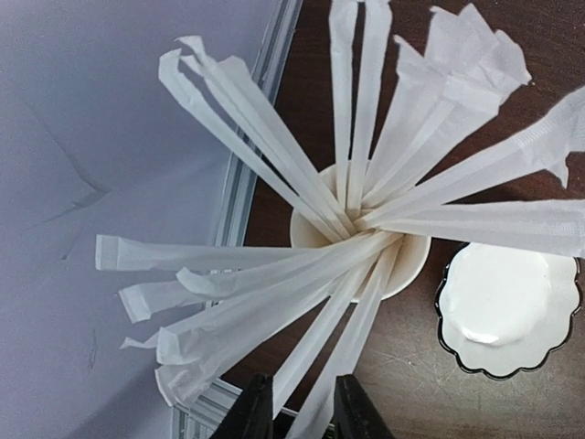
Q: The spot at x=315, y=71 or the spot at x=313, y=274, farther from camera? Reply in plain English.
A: The spot at x=315, y=71, I'd say.
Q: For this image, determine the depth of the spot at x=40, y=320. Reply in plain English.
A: The camera is 0.178m from the spot at x=40, y=320.
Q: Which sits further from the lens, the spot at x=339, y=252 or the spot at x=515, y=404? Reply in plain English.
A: The spot at x=515, y=404 sits farther back.
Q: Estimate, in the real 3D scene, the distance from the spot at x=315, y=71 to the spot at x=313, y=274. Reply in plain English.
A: About 0.247m apart.
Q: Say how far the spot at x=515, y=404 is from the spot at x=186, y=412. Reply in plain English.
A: About 0.418m apart.
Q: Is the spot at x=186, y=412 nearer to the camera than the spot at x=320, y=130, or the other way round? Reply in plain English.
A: The spot at x=320, y=130 is closer to the camera.
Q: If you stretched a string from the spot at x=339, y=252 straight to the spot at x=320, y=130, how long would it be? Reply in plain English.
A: It's about 0.176m.
